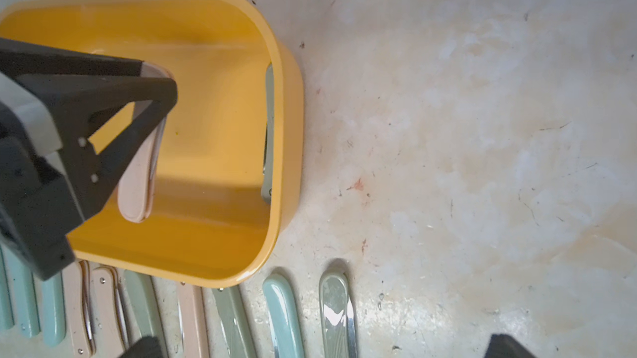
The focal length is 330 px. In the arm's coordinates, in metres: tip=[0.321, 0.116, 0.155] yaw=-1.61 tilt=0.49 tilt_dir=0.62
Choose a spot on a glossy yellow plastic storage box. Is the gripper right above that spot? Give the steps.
Glossy yellow plastic storage box: pixel (206, 239)
Going straight down, the gripper lands at: (393, 208)
Error right in the picture ≈ -0.131 m
Error up in the picture ≈ -0.025 m
Picture right, in the arm's axes = (cos(yaw), sin(yaw)) = (cos(-1.61), sin(-1.61)) = (-0.039, -0.999)
Picture up, in the arm's axes = (-sin(yaw), cos(yaw)) = (0.999, -0.039)
Move = error right × picture right + error up × picture up = -0.131 × (-0.039, -0.999) + (-0.025) × (0.999, -0.039) = (-0.020, 0.132) m
Goal = tip + move = (0.321, 0.116) + (-0.020, 0.132) = (0.301, 0.248) m
Distance to move = √((-0.020)² + 0.132²) = 0.134 m
Lined up (within 0.02 m)? 0.134 ≥ 0.02, so no
